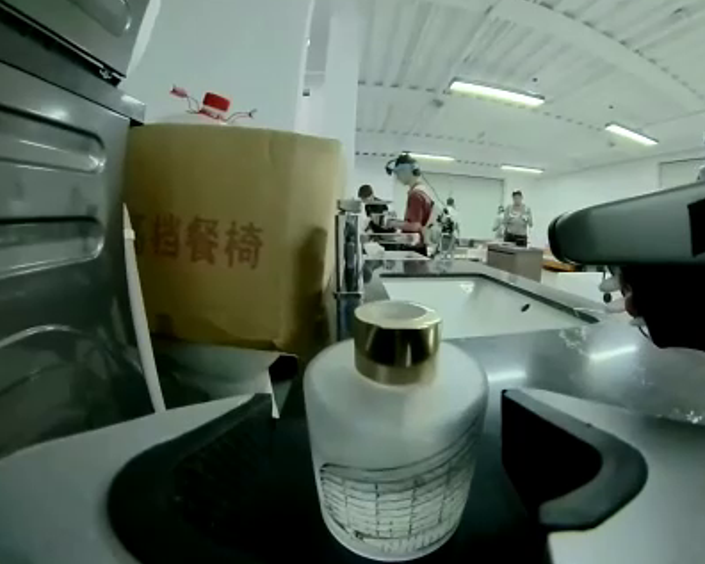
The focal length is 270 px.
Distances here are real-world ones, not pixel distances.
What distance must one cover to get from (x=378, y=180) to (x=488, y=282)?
4.573 metres

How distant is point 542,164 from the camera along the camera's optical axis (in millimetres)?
4284

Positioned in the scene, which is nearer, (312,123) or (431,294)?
(431,294)

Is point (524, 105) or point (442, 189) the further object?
point (442, 189)

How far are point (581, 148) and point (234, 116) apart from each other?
19.477 feet

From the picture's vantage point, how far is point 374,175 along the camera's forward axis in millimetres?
4804

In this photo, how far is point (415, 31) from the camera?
73.39 inches

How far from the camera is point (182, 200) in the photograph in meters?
0.472

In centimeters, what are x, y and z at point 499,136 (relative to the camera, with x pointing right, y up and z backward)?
(263.2, 267.3, -404.6)

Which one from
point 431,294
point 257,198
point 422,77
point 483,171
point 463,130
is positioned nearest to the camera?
point 257,198

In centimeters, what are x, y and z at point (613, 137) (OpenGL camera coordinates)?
(422.3, 235.9, -284.1)

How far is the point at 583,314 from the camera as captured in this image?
34.4cm

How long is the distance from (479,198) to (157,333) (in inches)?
210.34

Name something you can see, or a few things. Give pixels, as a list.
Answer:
- bottle [396,440]

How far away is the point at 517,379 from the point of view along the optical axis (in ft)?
0.694

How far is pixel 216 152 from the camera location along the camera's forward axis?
0.456 meters

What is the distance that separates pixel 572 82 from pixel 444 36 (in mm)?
1687

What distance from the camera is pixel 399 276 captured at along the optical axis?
2.306 feet
